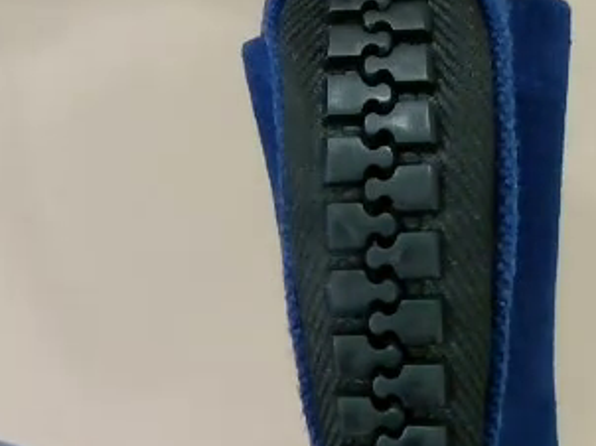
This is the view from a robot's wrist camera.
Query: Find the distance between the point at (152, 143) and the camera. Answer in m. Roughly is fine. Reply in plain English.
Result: The camera sees the point at (152, 143) at a depth of 0.41 metres.
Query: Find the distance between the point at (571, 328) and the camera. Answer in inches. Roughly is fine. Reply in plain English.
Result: The point at (571, 328) sits 16 inches from the camera.
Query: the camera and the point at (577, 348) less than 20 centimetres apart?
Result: no
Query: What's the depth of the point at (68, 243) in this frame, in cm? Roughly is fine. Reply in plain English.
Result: Seen from the camera, the point at (68, 243) lies at a depth of 44 centimetres.
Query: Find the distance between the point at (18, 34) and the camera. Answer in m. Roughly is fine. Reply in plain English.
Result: The estimated depth of the point at (18, 34) from the camera is 0.40 metres.
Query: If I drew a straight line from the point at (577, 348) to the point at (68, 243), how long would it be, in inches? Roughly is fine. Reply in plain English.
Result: The direct distance between the point at (577, 348) and the point at (68, 243) works out to 13 inches.
